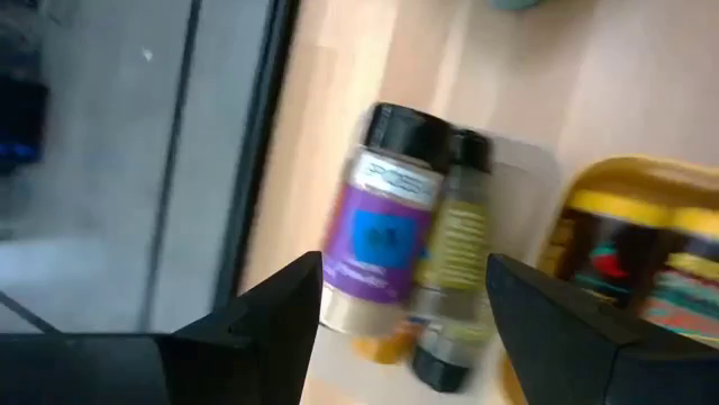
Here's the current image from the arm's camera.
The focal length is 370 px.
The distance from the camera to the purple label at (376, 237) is 174 millimetres.
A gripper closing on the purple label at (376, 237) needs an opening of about 43 millimetres.
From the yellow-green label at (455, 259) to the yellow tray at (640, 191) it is 103 millimetres.
